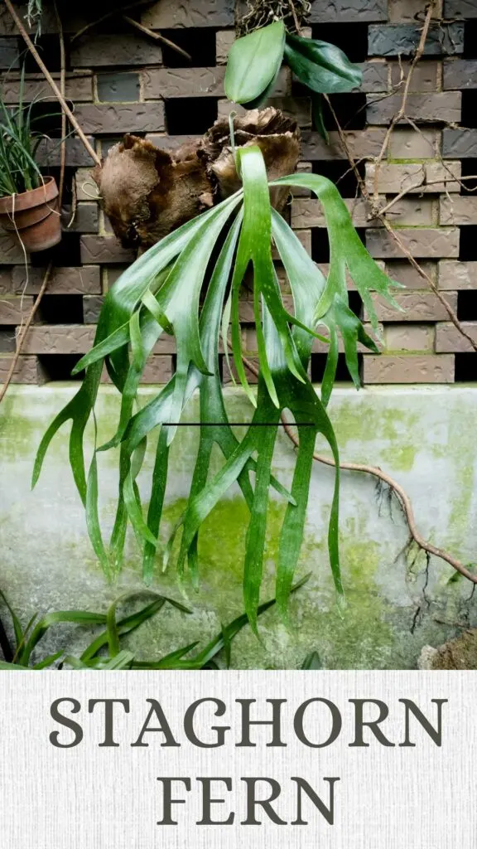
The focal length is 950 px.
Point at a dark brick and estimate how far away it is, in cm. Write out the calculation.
Position in the image: (411, 39)
Endpoints: (368, 40), (463, 39)
Apparent span = sqrt((463 - 368)^2 + (40 - 39)^2) = 95 px
Actual span ≈ 21.1 cm
Distance from the camera = focal length * actual span / apparent span = 950 * 21.1 / 95 = 211.0 cm
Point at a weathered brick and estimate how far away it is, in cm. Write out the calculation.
Position in the image: (414, 177)
Endpoints: (366, 178), (460, 177)
Apparent span = sqrt((460 - 366)^2 + (178 - 177)^2) = 94 px
Actual span ≈ 21.4 cm
Distance from the camera = focal length * actual span / apparent span = 950 * 21.4 / 94 = 216.3 cm
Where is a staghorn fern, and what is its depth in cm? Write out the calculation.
Position in the image: (196, 367)
Endpoints: (148, 581), (287, 177)
Apparent span = sqrt((287 - 148)^2 + (581 - 177)^2) = 427 px
Actual span ≈ 84.9 cm
Distance from the camera = focal length * actual span / apparent span = 950 * 84.9 / 427 = 188.9 cm
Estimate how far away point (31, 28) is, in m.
2.14
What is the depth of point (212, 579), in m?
2.25
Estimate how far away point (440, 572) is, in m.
2.25
